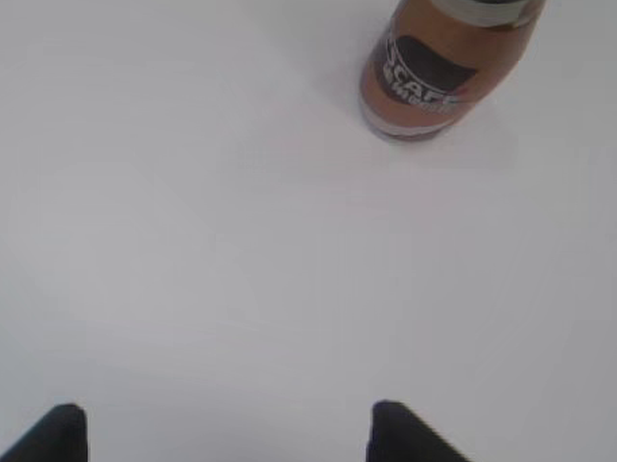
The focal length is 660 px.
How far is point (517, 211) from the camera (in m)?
0.35
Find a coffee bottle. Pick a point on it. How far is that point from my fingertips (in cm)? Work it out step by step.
Where the fingertips would meet: at (229, 452), depth ≈ 12.0 cm
Coffee bottle: at (448, 58), depth ≈ 26.6 cm
Ahead = object depth − fingertip depth = 26.6 − 12.0 = 14.6 cm
Right of the fingertips ≈ 9.0 cm
Down from the fingertips ≈ -11.9 cm
Distance = √(ahead² + right² + down²) = √(14.6² + 9.0² + (-11.9)²) = 20.9 cm
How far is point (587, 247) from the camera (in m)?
0.35
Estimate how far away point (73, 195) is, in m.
0.34
